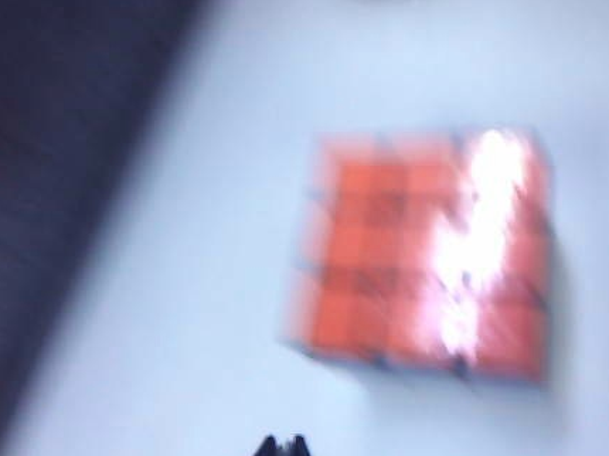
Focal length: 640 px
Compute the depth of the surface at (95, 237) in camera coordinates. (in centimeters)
26.1 centimeters.
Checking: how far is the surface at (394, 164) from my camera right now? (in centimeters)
16.3 centimeters.
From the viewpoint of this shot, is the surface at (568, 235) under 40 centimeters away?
Yes.
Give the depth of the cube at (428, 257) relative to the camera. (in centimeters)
15.2 centimeters.
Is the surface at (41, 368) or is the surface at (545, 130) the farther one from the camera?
The surface at (41, 368).
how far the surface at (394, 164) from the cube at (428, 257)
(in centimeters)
2.7 centimeters.
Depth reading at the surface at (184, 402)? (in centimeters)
22.5 centimeters.
